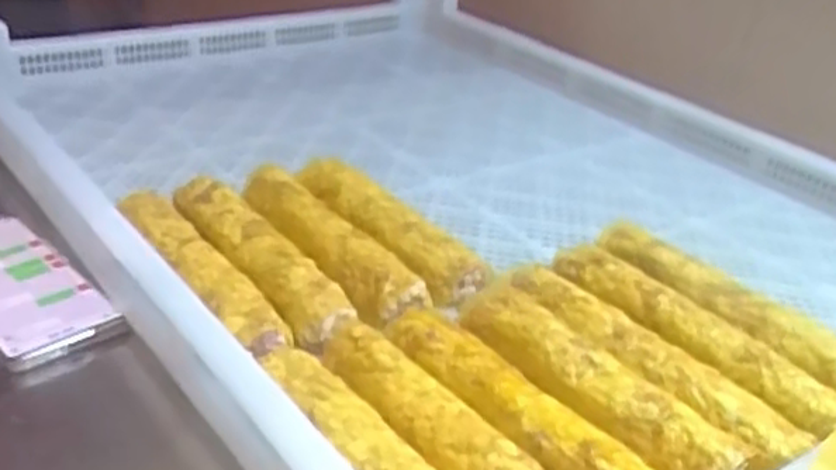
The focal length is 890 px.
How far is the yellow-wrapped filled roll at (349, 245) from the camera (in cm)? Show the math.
Opposite edges: (259, 167), (403, 309)
Real span ≈ 13.6 cm
Apparent span = √((403 − 259)² + (309 − 167)²) = 202 px
Distance = focal length × real span / apparent span = 890 × 13.6 / 202 = 59.9 cm
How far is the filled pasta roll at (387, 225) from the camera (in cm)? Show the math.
Opposite edges: (314, 159), (468, 297)
Real span ≈ 14.5 cm
Apparent span = √((468 − 314)² + (297 − 159)²) = 207 px
Distance = focal length × real span / apparent span = 890 × 14.5 / 207 = 62.3 cm
